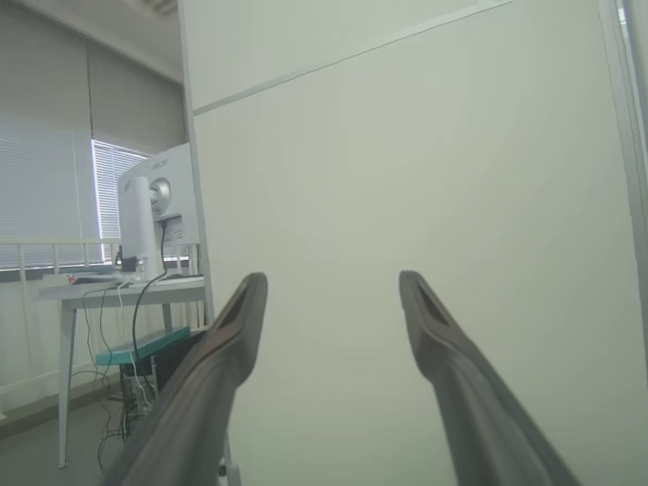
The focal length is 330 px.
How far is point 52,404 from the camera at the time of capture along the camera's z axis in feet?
7.158

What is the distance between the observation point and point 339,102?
30.94 inches

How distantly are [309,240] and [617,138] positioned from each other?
64.0 centimetres

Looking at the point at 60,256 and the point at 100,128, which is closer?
the point at 60,256

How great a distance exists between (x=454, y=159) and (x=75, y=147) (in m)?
3.091

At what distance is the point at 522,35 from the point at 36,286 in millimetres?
2973

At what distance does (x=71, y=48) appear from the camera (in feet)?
9.155

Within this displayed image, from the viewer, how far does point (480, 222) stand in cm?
64.9

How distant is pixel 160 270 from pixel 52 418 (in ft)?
5.991

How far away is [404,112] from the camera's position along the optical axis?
0.719 m

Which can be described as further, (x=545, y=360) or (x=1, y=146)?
(x=1, y=146)

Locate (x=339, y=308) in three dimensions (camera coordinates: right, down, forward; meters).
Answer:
(0.038, 0.155, 0.787)

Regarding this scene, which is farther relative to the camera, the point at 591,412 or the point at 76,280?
the point at 76,280

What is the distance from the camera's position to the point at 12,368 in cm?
212.0

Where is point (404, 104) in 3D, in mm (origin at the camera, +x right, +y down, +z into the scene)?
(175, -298, 719)

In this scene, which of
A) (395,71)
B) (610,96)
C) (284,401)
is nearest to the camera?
(610,96)

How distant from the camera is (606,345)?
1.815 feet

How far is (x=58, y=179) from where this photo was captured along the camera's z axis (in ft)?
8.414

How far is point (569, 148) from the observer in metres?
0.584

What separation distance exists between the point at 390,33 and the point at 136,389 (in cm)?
178.8

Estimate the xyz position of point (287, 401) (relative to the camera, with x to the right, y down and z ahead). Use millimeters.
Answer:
(-95, 416, 854)

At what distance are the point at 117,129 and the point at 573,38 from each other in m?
3.427

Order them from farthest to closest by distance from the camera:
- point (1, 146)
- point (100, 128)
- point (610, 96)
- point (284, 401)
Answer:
point (100, 128)
point (1, 146)
point (284, 401)
point (610, 96)
